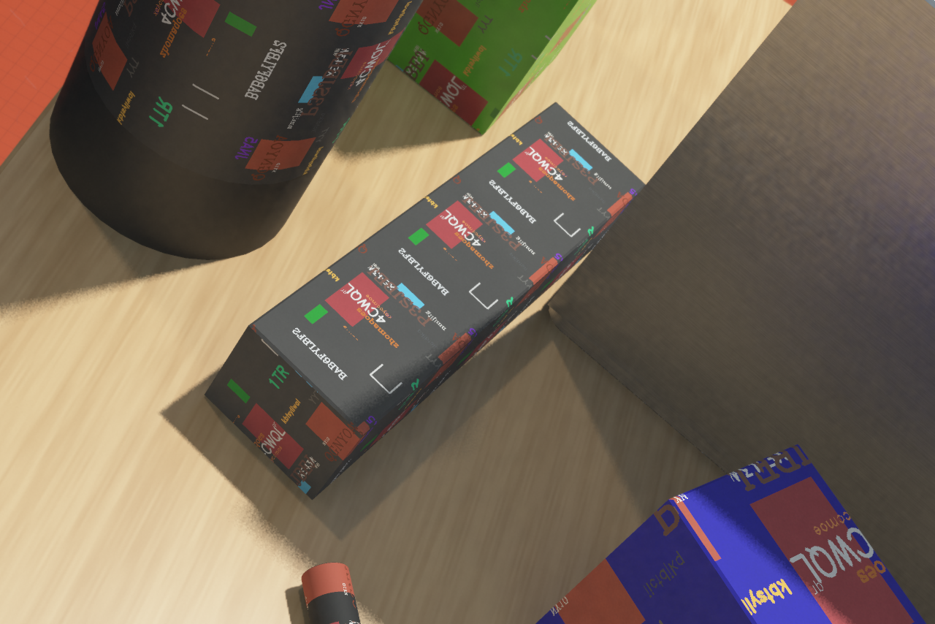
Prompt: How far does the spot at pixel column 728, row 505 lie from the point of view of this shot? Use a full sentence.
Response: In this image, the depth of the spot at pixel column 728, row 505 is roughly 460 mm.

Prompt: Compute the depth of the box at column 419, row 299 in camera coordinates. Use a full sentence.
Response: The distance between the lens and the box at column 419, row 299 is 527 mm.

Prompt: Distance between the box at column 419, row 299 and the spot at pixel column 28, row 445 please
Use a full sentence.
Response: The vector from the box at column 419, row 299 to the spot at pixel column 28, row 445 has a length of 130 mm.

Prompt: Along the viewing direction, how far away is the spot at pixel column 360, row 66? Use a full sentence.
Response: The distance between the lens and the spot at pixel column 360, row 66 is 496 mm.

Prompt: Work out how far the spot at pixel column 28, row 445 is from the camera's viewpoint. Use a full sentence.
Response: The spot at pixel column 28, row 445 lies at roughly 474 mm from the camera.

